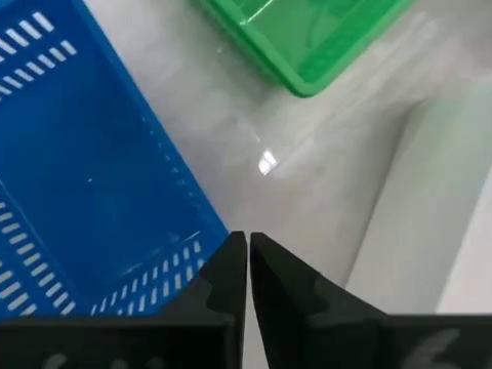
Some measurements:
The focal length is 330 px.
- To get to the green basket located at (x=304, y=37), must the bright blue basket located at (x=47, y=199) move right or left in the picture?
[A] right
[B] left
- A
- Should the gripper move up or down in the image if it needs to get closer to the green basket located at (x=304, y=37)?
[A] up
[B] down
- A
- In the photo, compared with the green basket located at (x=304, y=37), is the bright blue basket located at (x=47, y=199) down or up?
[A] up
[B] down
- B
